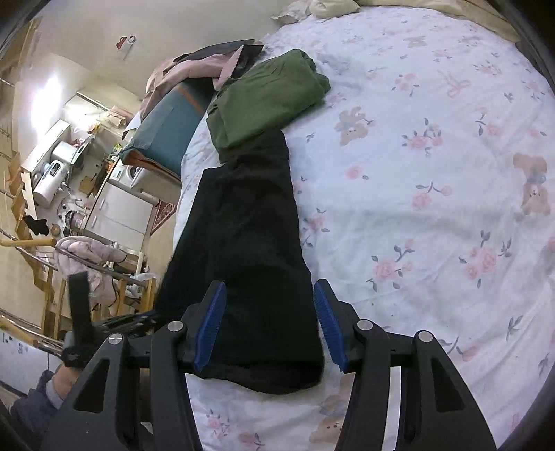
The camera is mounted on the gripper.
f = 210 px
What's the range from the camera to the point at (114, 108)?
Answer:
2.03 metres
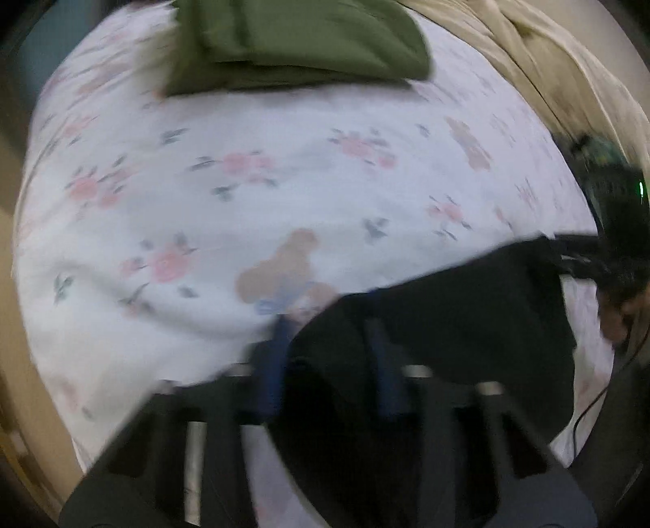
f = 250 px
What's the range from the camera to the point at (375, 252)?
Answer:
0.15 metres
